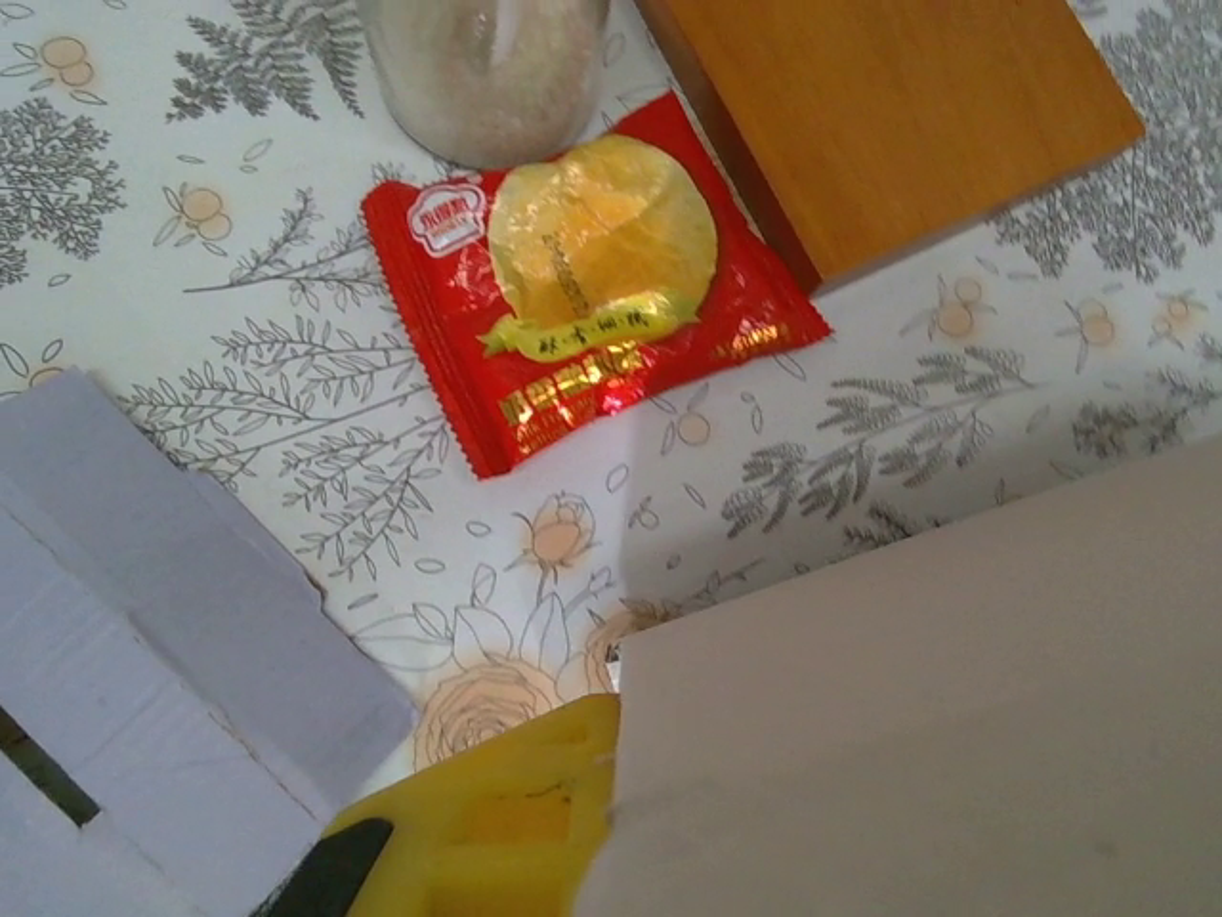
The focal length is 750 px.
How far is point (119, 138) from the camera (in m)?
0.205
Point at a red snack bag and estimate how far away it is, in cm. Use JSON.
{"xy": [566, 287], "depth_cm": 19.8}
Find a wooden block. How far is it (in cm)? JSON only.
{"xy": [871, 125], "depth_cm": 21.4}
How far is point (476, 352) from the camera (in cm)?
19.3
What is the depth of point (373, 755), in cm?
17.6
